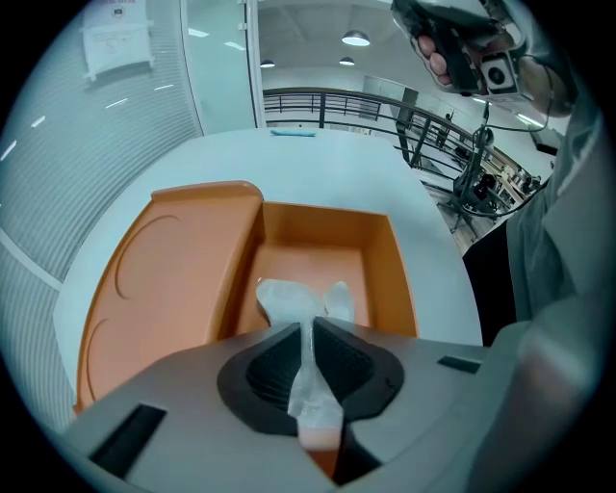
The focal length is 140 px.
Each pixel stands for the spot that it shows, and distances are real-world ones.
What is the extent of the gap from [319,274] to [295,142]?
0.422 meters

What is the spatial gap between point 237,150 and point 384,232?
0.450 meters

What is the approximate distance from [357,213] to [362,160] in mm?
268

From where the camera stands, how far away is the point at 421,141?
48.07 inches

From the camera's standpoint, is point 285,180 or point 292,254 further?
point 285,180

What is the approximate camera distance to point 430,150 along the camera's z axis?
6.443 ft

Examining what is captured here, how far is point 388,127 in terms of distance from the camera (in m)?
2.262

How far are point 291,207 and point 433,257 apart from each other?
0.192 m

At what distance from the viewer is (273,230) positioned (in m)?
0.159

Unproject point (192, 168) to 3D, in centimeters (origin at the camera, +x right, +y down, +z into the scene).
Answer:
(-31.3, -21.0, 30.7)

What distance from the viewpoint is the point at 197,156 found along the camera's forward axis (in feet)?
1.192

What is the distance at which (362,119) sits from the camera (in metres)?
2.235

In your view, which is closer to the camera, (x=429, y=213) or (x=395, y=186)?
(x=429, y=213)

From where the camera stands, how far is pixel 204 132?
67.2 cm

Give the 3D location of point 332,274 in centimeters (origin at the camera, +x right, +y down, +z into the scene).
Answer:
(2.6, 3.1, 15.1)

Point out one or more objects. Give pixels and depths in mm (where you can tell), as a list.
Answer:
- box floor [327,265]: 157 mm
- clear plastic packet [294,299]

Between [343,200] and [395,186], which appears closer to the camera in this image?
[343,200]

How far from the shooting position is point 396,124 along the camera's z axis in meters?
2.162
